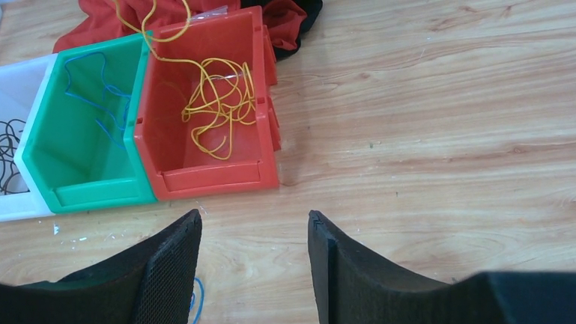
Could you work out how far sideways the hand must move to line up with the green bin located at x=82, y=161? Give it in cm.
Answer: 20.9 centimetres to the left
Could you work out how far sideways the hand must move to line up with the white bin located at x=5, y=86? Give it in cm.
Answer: 32.4 centimetres to the left
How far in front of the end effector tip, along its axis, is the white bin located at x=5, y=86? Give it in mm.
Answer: 263 millimetres
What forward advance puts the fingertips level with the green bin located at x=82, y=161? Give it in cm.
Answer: 17.2 centimetres
